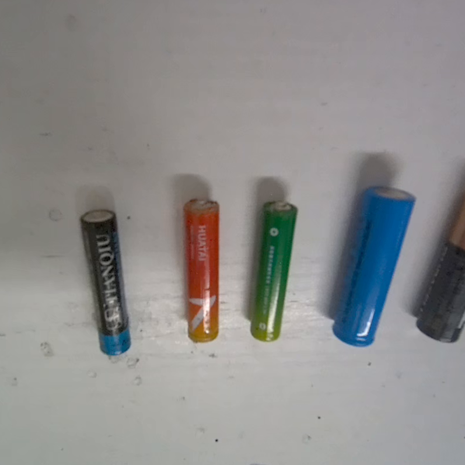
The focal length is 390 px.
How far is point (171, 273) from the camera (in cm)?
12.5
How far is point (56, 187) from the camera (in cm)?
10.9
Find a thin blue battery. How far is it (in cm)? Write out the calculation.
Position in the image: (387, 205)
Endpoints: (345, 342), (391, 188)
Size in the image = sqrt((391 - 345)^2 + (342 - 188)^2) = 161 px
Actual size: about 4.9 cm
Depth = focal length * actual size / size in the image = 390 * 4.9 / 161 = 11.9 cm
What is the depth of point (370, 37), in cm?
10.3
